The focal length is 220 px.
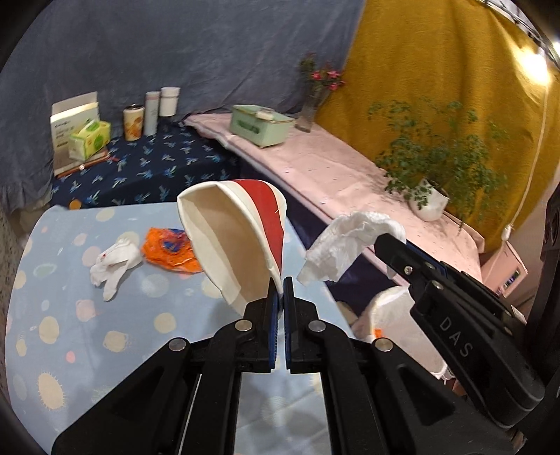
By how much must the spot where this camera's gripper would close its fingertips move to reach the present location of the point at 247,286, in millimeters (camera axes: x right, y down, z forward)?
(-21, 3, 3)

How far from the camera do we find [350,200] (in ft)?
2.06

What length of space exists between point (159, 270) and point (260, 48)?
103.4cm

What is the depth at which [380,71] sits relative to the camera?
76.8 cm

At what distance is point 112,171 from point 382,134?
46.53 inches

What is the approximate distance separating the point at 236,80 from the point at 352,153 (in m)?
0.70

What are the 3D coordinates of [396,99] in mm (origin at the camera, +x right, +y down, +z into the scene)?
(556, -614, 797)

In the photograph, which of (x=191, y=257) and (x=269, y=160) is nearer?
(x=191, y=257)

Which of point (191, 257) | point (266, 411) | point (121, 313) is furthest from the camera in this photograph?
point (191, 257)

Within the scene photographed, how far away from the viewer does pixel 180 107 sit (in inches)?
31.10

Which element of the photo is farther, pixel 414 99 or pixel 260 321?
pixel 414 99

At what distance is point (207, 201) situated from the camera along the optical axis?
0.368 ft

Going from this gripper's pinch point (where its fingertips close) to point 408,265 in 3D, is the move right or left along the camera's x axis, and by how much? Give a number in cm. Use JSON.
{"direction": "right", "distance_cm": 7.6}

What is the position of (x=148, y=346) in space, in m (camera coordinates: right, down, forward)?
(-0.186, 0.168, 0.226)

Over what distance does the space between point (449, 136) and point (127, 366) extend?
123.9 cm

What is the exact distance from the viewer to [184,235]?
37.4 cm

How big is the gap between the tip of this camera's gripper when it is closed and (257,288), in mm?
16

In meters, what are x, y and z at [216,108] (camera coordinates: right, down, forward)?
(-0.318, -0.587, 0.914)

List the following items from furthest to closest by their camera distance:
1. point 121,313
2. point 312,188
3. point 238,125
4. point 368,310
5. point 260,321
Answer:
point 238,125, point 312,188, point 368,310, point 121,313, point 260,321

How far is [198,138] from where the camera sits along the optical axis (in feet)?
2.69

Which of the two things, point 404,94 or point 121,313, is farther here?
point 404,94

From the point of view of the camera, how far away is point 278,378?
0.829 feet

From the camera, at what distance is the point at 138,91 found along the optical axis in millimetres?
591

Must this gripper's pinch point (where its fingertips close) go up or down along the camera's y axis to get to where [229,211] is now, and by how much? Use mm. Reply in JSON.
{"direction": "up", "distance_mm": 43}

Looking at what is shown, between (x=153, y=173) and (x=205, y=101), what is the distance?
0.52 meters

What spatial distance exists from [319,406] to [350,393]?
0.937 feet

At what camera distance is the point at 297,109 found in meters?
1.21
